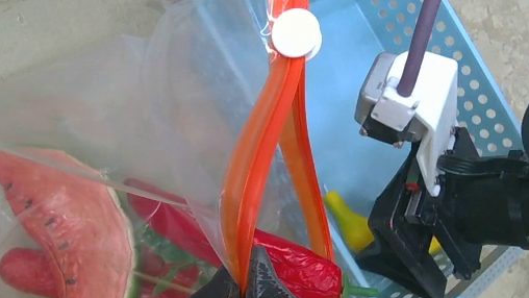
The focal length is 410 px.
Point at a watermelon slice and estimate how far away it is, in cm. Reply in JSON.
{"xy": [72, 214], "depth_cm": 24.7}
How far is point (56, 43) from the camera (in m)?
0.31
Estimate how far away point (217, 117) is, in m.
0.33
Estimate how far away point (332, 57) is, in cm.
39.3
